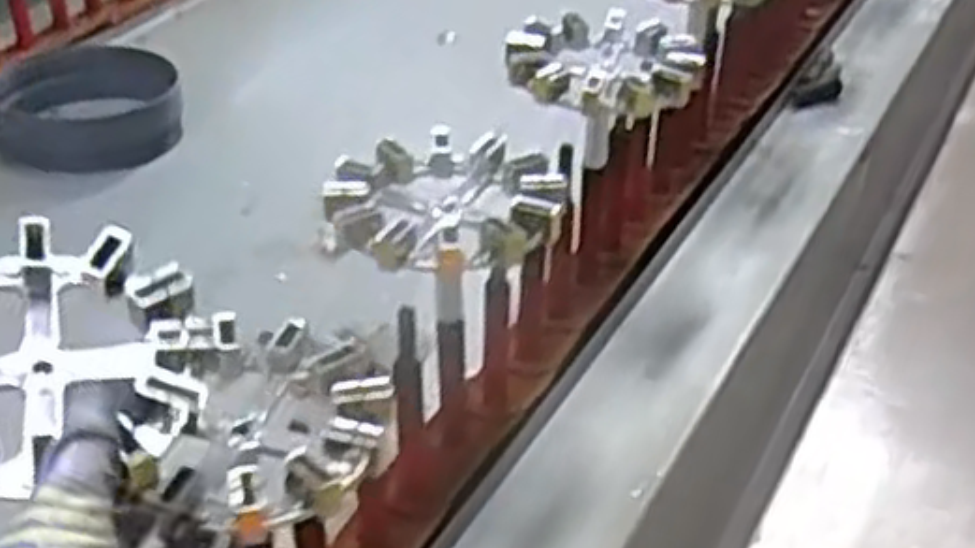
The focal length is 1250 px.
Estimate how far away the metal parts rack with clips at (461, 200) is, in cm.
66.5
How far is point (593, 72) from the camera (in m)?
0.792
